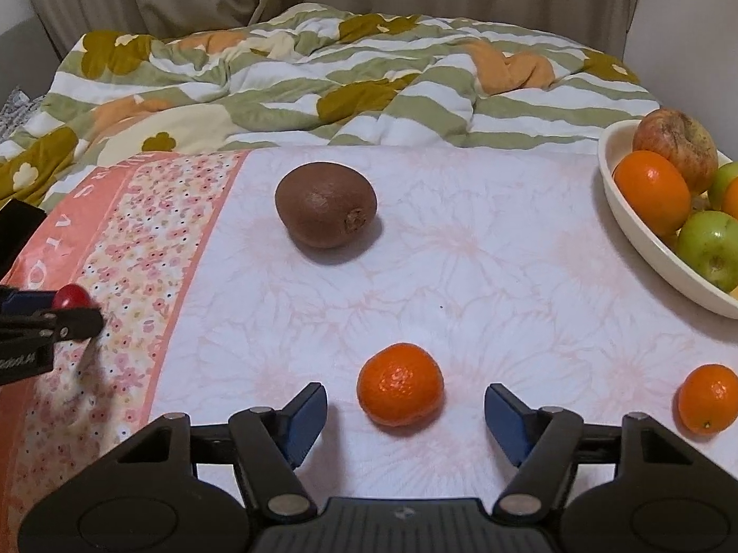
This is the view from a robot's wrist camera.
The span of the small mandarin at column 400, row 392 from edge to edge is 4 cm.
The true width of the brown kiwi at column 326, row 205 is 5 cm.
Looking at the small mandarin at column 400, row 392 and the brown kiwi at column 326, row 205, the camera sits closer to the small mandarin.
Judging by eye, the cream bowl at column 655, row 265 is 20 cm from the camera.
